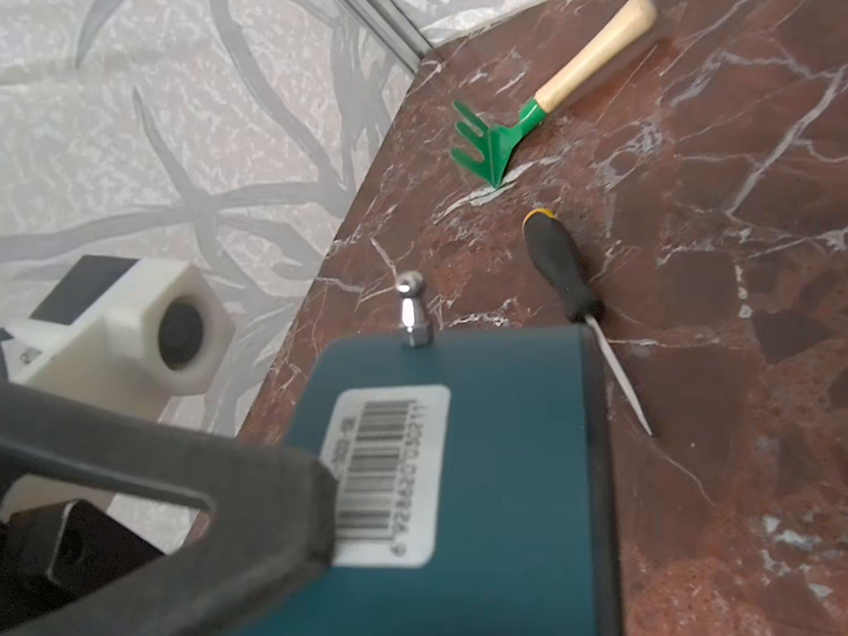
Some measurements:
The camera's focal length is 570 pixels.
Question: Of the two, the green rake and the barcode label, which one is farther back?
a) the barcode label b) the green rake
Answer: b)

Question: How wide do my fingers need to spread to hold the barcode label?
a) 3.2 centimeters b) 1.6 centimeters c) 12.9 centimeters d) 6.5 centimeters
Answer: b)

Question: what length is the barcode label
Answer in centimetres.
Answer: 2.7 centimeters

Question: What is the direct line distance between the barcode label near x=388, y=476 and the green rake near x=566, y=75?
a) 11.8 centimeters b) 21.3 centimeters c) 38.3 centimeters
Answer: c)

